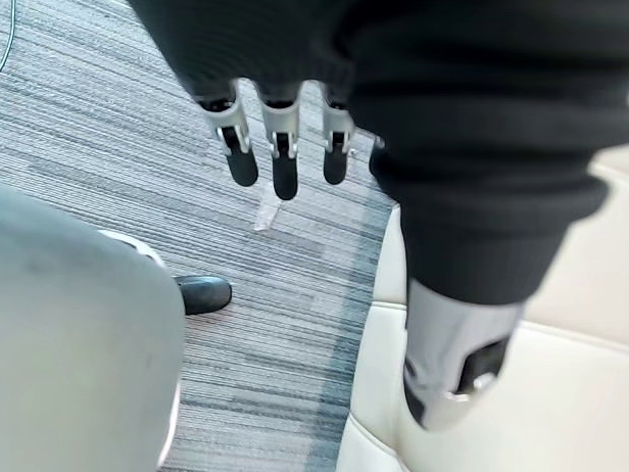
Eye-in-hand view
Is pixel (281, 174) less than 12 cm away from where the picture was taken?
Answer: no
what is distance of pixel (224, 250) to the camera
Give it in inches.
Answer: approx. 23.9 in
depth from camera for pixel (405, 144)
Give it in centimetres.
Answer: approx. 6.4 cm
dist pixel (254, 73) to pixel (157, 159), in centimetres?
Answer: approx. 60.5 cm
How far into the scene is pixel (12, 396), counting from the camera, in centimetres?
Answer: approx. 11.6 cm
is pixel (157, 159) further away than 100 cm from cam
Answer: no
